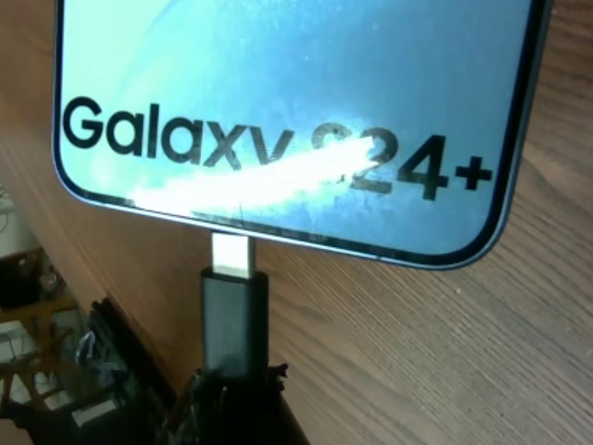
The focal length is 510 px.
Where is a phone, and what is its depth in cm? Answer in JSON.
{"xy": [293, 77], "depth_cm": 7.3}
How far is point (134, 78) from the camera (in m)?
0.082
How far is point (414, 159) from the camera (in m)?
0.068
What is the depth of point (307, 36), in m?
0.071
